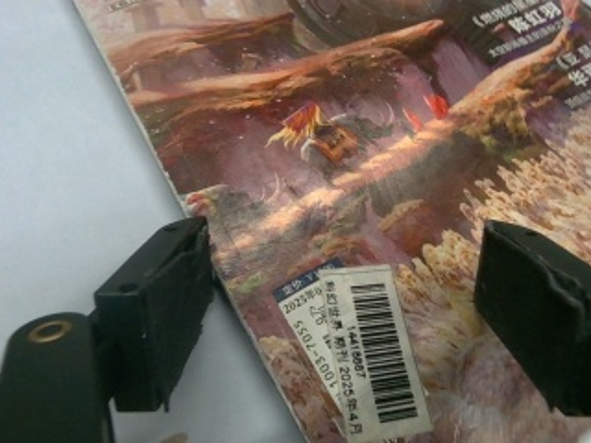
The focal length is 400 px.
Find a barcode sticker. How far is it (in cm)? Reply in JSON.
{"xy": [383, 351], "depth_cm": 8.7}
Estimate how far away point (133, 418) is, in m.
0.089
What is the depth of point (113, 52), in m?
0.139
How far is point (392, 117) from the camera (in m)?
0.122
